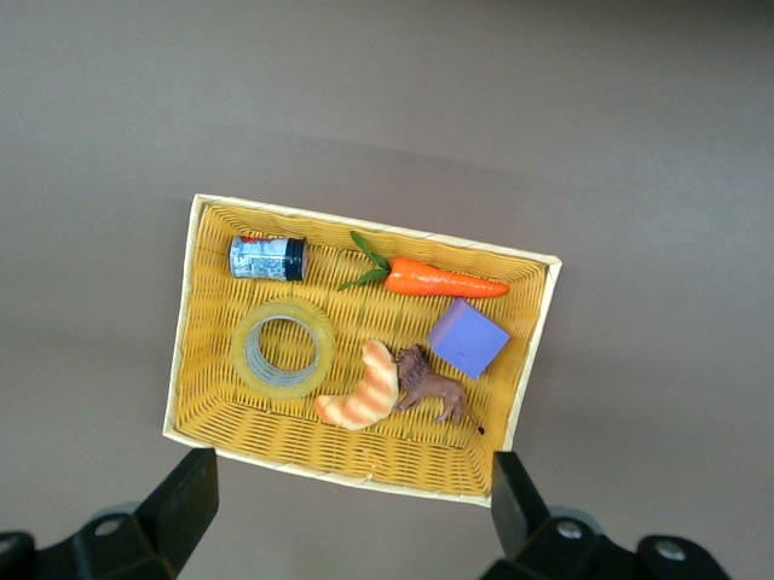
In this photo, which edge of the tape at pixel (270, 381) faces toward the carrot at pixel (406, 277): right or left?
1. left
2. right
2.
If the purple block at pixel (466, 338) were shoved sideways into the tape at pixel (270, 381), which side of the purple block at pixel (466, 338) would take the hit, left or right, as the camera sees it?
1. right
2. left
2.
If the image is read out row by row starting from the top, is the tape at pixel (270, 381) reached before the carrot at pixel (406, 277)?
1. no
2. yes
1.
